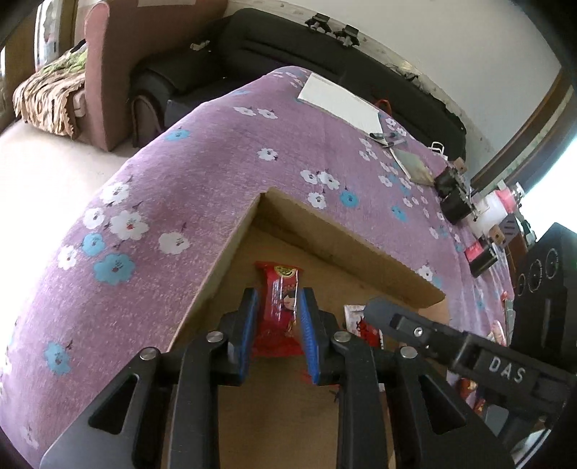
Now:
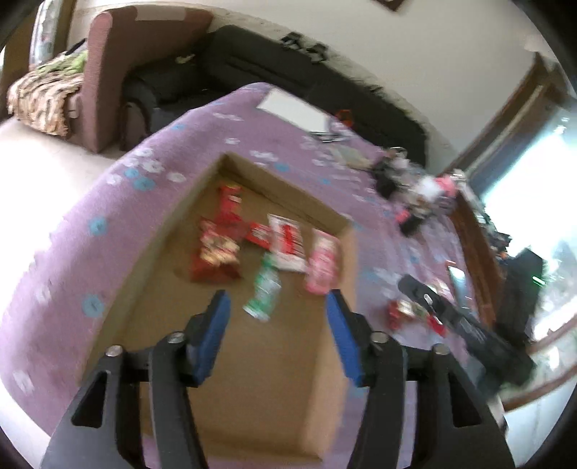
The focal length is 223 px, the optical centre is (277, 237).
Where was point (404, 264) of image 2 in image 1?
[474, 318]
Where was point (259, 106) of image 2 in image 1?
[297, 97]
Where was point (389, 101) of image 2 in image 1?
[427, 92]
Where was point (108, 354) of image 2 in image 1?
on the gripper
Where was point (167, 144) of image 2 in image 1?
[157, 170]
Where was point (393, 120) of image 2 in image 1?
[432, 112]
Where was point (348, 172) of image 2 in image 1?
[415, 192]
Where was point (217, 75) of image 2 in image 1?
[237, 61]
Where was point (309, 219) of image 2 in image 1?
[393, 294]
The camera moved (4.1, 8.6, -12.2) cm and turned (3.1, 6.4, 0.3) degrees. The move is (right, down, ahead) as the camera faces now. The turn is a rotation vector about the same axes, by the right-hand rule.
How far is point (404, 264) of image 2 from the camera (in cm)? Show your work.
Match in image 1: (474, 318)
Lens distortion: too large to triangulate
Depth: about 38.1 cm
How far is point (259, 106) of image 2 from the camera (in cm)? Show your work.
Match in image 1: (297, 97)
Lens distortion: too large to triangulate
Depth: about 47.0 cm
